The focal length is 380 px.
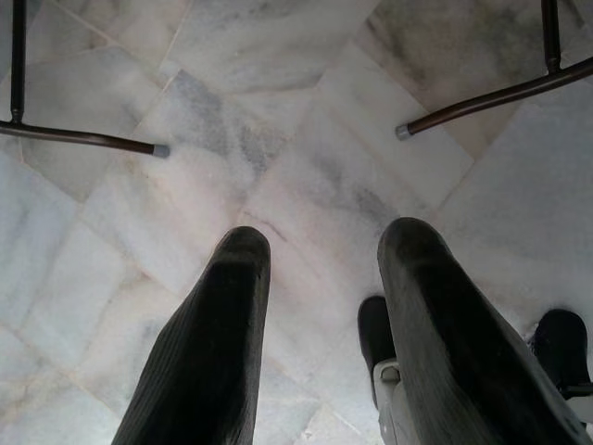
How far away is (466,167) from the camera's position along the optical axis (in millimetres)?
664

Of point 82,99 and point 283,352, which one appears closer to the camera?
point 283,352

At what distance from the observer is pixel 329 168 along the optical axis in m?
0.698

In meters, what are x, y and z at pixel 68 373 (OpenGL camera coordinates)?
(-0.441, -0.285, -0.745)

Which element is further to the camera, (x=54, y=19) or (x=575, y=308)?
(x=54, y=19)

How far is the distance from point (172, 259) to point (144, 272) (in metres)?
0.063

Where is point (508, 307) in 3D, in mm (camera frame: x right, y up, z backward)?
(348, -137, -640)

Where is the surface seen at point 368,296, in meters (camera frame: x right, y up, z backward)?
(0.122, -0.125, -0.672)

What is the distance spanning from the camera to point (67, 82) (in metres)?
0.816

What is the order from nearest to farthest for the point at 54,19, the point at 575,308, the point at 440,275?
the point at 440,275 < the point at 575,308 < the point at 54,19

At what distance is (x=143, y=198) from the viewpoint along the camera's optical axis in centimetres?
74.8

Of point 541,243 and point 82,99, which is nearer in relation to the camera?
point 541,243

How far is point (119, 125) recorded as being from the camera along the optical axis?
2.543ft

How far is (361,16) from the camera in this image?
712 mm

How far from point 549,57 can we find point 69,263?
2.918 feet

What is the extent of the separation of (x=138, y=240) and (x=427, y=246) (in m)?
0.738

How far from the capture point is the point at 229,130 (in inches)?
28.83

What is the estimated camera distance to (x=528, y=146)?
0.652m

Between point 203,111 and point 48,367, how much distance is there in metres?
0.577

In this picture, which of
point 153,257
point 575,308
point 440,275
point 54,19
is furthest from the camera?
point 54,19

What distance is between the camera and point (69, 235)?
76.8 centimetres

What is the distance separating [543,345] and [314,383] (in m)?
0.374

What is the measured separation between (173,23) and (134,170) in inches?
12.07
